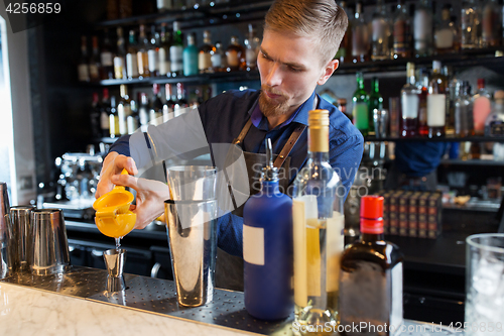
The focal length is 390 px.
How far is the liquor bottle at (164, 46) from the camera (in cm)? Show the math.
Edges: (164, 23), (164, 75)
Actual size ≈ 36.5 cm
Size in the image = 75 − 23 = 52 px
Distance = focal length × actual size ÷ size in the image = 390 × 36.5 ÷ 52 = 273.8 cm
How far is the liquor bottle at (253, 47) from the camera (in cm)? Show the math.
Edges: (250, 23), (250, 70)
Actual size ≈ 29.2 cm
Size in the image = 70 − 23 = 47 px
Distance = focal length × actual size ÷ size in the image = 390 × 29.2 ÷ 47 = 242.3 cm
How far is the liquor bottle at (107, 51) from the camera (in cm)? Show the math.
Edges: (105, 29), (108, 79)
Actual size ≈ 39.4 cm
Size in the image = √((108 − 105)² + (79 − 29)²) = 50 px
Distance = focal length × actual size ÷ size in the image = 390 × 39.4 ÷ 50 = 307.3 cm
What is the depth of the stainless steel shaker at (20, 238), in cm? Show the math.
Edges: (22, 205), (22, 271)
Actual size ≈ 17.3 cm
Size in the image = 271 − 205 = 66 px
Distance = focal length × actual size ÷ size in the image = 390 × 17.3 ÷ 66 = 102.2 cm
